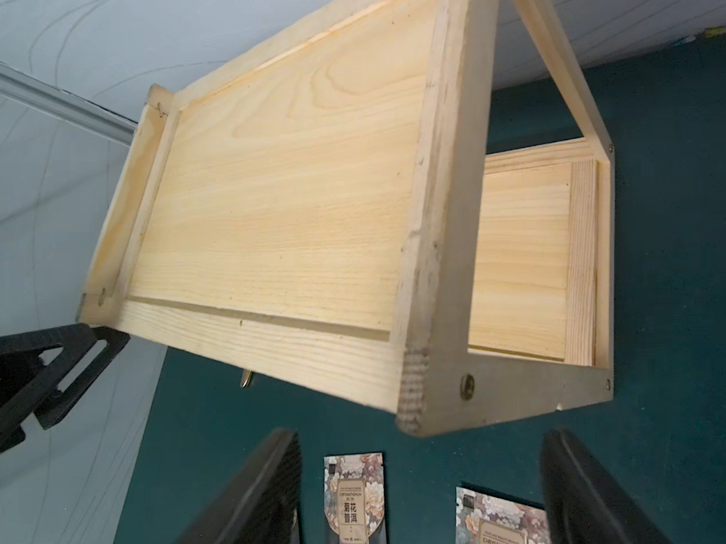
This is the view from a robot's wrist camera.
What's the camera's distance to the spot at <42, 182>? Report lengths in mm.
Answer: The spot at <42, 182> sits about 647 mm away.
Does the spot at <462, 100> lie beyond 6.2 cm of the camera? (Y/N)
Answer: Y
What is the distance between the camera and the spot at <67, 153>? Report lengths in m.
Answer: 0.664 m, roughly.
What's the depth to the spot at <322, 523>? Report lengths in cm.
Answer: It's about 40.8 cm away.
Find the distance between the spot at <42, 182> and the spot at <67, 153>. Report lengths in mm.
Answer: roughly 56 mm
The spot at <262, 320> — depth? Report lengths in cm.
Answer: Estimated at 16.7 cm.
